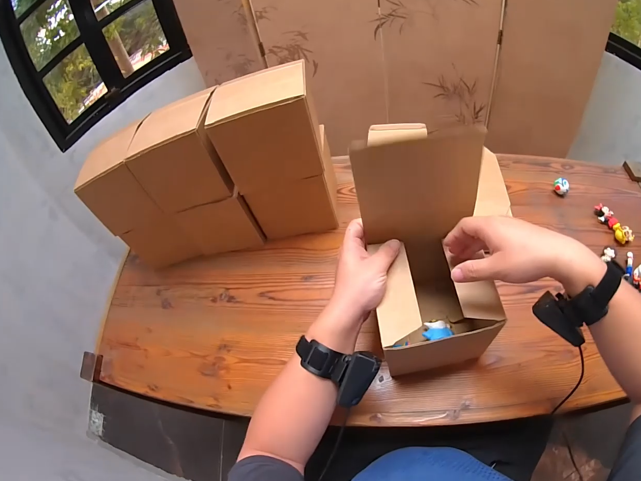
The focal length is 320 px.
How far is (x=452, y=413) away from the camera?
39.2cm

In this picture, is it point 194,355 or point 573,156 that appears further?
point 573,156

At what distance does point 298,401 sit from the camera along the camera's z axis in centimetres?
32.9

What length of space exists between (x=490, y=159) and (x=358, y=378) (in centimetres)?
52.7

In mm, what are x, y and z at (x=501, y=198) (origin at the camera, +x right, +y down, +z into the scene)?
(341, -88, 535)

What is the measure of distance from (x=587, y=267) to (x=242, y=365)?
0.525 m

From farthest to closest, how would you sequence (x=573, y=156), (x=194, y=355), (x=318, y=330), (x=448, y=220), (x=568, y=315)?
(x=573, y=156) → (x=194, y=355) → (x=448, y=220) → (x=318, y=330) → (x=568, y=315)

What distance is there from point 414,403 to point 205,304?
17.25 inches

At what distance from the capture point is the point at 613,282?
197 millimetres

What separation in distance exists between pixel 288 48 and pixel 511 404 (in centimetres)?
116.8

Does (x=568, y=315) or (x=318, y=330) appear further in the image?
(x=318, y=330)

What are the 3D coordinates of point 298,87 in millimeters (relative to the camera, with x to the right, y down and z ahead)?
(-40, -217, 418)

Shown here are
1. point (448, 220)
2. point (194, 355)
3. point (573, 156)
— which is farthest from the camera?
point (573, 156)

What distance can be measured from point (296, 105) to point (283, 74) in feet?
0.269

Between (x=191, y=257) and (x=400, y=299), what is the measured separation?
0.506 metres

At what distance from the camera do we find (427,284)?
1.595 feet

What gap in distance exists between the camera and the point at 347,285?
0.359 metres

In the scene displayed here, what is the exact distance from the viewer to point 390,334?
345 millimetres

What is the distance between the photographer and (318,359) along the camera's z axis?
34.2 centimetres

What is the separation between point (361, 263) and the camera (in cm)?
36.7

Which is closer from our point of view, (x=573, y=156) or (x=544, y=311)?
(x=544, y=311)

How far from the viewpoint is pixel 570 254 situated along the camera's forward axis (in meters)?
0.224

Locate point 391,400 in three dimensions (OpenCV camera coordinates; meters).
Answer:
(0.102, 0.245, 0.437)
